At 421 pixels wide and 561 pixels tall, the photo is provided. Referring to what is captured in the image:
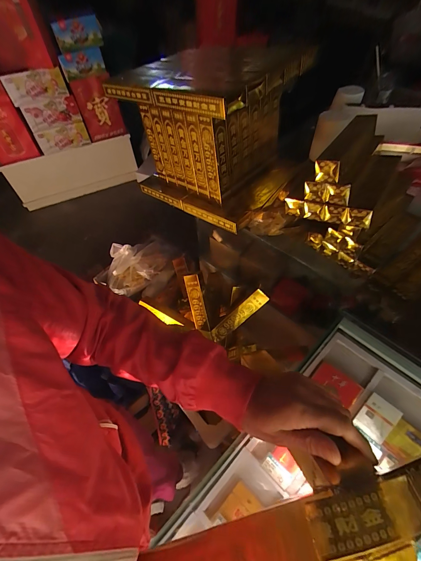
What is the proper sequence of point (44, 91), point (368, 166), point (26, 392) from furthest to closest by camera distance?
1. point (44, 91)
2. point (368, 166)
3. point (26, 392)

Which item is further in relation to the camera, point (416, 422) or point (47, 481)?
point (416, 422)

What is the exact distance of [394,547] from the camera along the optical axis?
19.7cm

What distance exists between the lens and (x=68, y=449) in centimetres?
19.9

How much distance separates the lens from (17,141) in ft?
5.80

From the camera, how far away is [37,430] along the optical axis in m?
0.19

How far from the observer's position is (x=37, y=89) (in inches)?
63.40

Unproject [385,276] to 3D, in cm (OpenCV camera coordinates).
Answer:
(37.0, -0.9, 58.0)

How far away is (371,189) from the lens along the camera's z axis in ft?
1.77

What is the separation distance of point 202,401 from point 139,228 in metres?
2.19

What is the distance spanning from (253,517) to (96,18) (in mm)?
2153

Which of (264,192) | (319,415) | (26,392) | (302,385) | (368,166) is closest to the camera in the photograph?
(26,392)

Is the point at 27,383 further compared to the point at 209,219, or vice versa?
the point at 209,219

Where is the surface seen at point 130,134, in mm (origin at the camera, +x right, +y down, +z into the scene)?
(-598, -1088, 2040)

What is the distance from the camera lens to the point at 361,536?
0.20m

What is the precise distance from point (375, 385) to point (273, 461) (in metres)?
0.24

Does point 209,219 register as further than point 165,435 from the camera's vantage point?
No

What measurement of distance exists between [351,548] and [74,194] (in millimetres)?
2465

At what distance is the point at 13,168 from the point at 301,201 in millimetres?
2105

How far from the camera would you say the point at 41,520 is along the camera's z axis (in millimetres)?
175

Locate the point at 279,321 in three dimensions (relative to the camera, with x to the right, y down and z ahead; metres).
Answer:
(0.211, 0.126, 0.843)

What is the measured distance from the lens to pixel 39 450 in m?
0.19

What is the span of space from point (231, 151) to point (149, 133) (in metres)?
0.24
